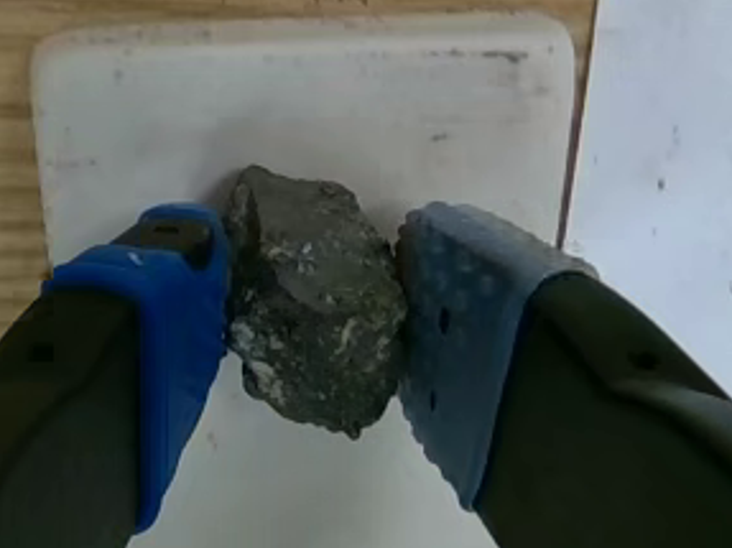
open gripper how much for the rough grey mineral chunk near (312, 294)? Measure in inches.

About 0.9 inches, judging by the image.

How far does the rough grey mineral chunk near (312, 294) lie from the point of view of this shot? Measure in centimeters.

Estimated at 12.8 centimeters.

